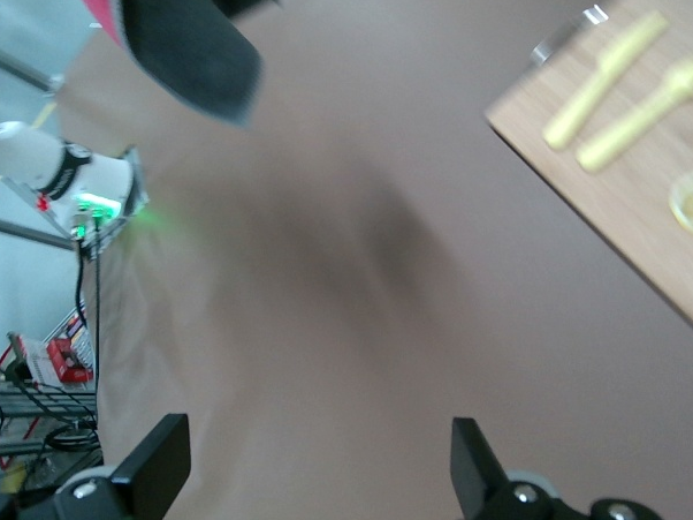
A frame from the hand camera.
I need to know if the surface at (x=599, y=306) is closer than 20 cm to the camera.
nope

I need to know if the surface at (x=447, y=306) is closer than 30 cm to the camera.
nope

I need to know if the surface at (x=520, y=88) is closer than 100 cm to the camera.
yep

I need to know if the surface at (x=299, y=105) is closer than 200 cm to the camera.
yep

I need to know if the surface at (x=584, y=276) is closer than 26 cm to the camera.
nope

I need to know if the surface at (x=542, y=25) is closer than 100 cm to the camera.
yep

